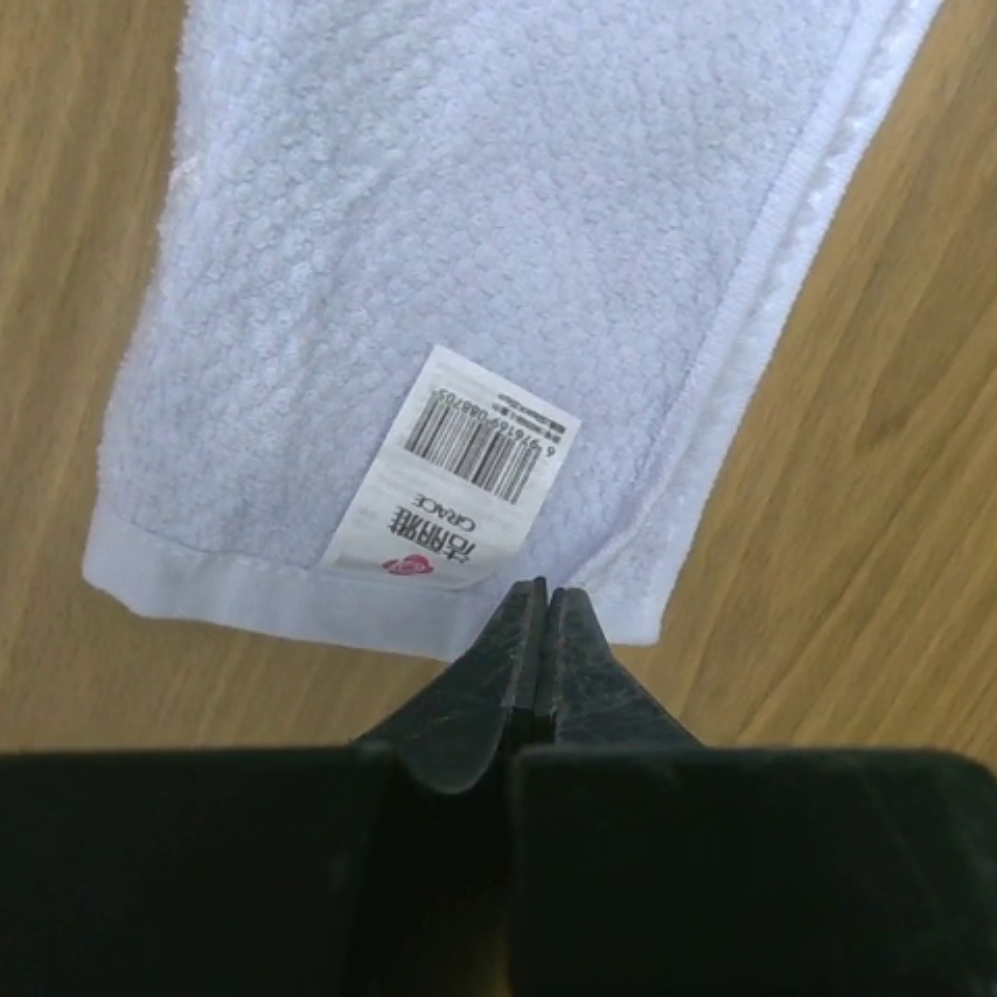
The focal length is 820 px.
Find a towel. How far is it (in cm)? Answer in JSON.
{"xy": [476, 231], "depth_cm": 15.3}
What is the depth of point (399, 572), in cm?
17.4
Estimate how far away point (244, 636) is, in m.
0.173
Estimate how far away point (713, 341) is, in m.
0.169
